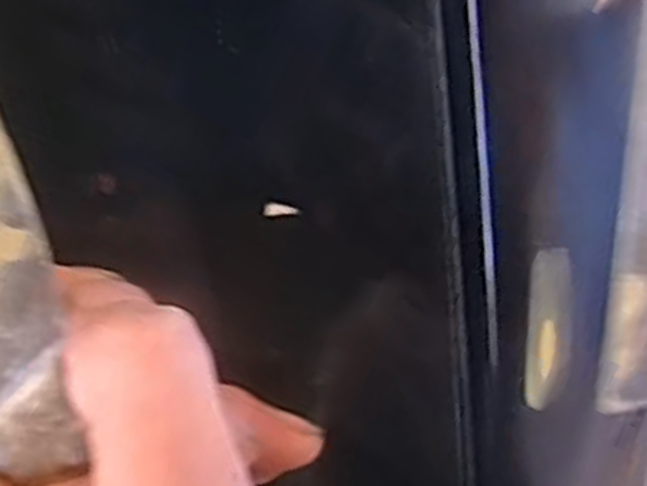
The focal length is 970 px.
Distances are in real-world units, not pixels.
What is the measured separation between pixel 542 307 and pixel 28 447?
0.449 feet

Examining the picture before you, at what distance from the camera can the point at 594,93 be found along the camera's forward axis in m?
0.260

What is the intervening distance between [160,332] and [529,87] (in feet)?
0.398

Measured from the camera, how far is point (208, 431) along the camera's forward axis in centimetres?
17.4

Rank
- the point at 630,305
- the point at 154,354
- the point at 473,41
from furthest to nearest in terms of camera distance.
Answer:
the point at 630,305 → the point at 473,41 → the point at 154,354

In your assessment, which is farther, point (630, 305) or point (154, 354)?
point (630, 305)

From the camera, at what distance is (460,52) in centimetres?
23.1

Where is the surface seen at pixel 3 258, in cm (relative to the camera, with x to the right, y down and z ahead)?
(-5.7, 0.3, 17.4)

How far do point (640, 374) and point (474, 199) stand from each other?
0.081 meters

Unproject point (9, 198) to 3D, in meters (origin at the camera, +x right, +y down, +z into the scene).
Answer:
(-0.055, -0.008, 0.172)

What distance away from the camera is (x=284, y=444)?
20.9 cm

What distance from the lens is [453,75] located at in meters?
0.232

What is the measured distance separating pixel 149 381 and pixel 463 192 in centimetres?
10.1

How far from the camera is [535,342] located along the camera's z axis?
25.6cm

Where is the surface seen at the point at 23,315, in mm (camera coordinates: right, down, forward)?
(-55, 13, 179)

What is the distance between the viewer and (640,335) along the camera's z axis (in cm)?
27.4

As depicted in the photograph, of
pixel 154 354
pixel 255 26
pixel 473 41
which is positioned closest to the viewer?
pixel 154 354

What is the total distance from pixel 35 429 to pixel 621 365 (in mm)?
168

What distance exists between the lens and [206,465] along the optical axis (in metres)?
0.171

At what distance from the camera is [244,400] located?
21.3cm

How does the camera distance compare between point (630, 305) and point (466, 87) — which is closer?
point (466, 87)
